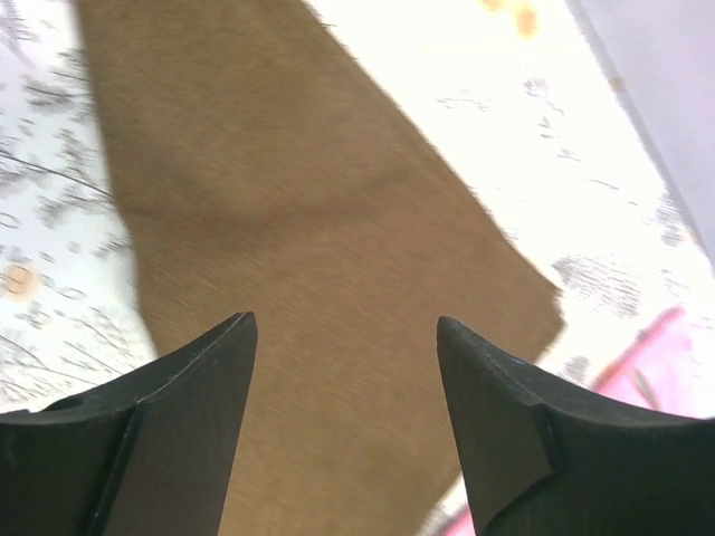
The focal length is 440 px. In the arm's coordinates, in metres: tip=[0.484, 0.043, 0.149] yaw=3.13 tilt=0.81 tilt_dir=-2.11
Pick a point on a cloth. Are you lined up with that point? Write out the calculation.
Cloth: pixel (282, 195)
Spot straight below the gripper: (247, 264)
Gap right in the image ≈ 0.023 m
Gap up in the image ≈ 0.039 m
Image right, in the arm's axes = (cos(yaw), sin(yaw)) = (cos(3.13), sin(3.13)) = (-1.000, 0.012)
Image up, in the arm's axes = (-sin(yaw), cos(yaw)) = (-0.012, -1.000)
Move = gap right × image right + gap up × image up = 0.023 × (-1.000, 0.012) + 0.039 × (-0.012, -1.000) = (-0.023, -0.039) m
Goal = tip + move = (0.484, 0.043) + (-0.023, -0.039) = (0.461, 0.004) m
Distance to move = √((-0.023)² + (-0.039)²) = 0.045 m
Lined up (within 0.02 m)? 0.045 ≥ 0.02, so no
